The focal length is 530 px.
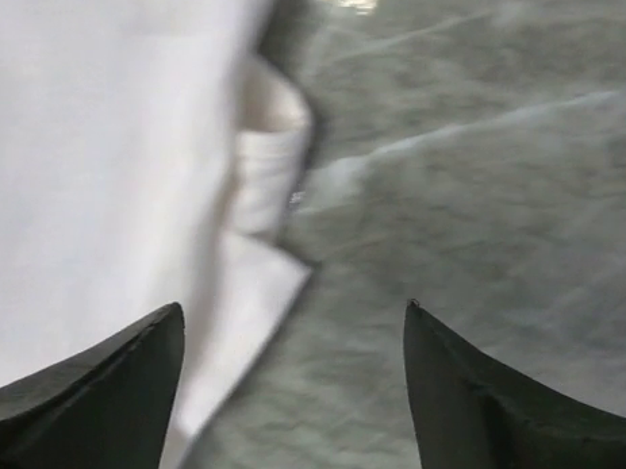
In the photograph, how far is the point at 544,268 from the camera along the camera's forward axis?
0.161m

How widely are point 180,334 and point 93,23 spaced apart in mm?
100

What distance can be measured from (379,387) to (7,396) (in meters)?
0.136

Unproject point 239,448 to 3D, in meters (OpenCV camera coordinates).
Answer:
(-0.031, 0.092, 0.224)

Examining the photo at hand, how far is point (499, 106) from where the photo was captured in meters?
0.151

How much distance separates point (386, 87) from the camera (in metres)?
0.159

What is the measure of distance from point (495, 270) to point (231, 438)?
0.132 metres

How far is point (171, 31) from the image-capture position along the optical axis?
0.520 feet

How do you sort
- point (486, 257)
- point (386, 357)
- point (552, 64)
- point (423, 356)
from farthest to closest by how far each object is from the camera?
point (386, 357)
point (486, 257)
point (552, 64)
point (423, 356)

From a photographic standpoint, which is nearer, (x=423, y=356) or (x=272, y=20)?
(x=423, y=356)

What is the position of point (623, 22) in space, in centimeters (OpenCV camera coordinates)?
(7.9, -5.4, 13.6)

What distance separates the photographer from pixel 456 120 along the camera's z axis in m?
0.156

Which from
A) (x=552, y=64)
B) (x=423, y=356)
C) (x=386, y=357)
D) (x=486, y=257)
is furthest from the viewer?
(x=386, y=357)

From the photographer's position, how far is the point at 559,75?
144 millimetres

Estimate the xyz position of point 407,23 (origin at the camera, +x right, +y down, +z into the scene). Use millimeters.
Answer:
(27, -60, 152)

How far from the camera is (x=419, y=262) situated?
0.173 metres

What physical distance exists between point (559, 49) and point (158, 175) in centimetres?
12.7

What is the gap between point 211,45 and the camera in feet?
0.513

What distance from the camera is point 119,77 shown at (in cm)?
17.0

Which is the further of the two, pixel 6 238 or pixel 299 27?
pixel 6 238

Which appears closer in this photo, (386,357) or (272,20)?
(272,20)

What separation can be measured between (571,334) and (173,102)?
0.475 feet

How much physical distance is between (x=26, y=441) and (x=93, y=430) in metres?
0.021
